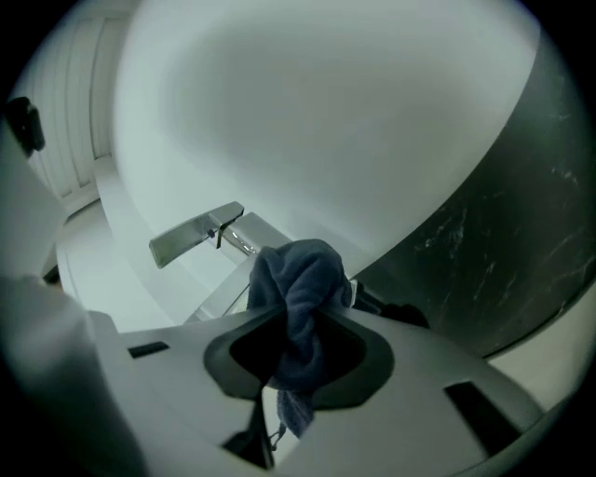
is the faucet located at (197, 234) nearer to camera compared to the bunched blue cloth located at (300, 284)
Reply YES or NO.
NO

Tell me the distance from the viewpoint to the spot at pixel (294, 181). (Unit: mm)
158

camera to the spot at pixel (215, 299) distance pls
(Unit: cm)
8.6

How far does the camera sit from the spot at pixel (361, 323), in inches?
2.8

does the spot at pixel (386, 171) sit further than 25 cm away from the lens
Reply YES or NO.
NO

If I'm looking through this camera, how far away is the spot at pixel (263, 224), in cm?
14.8

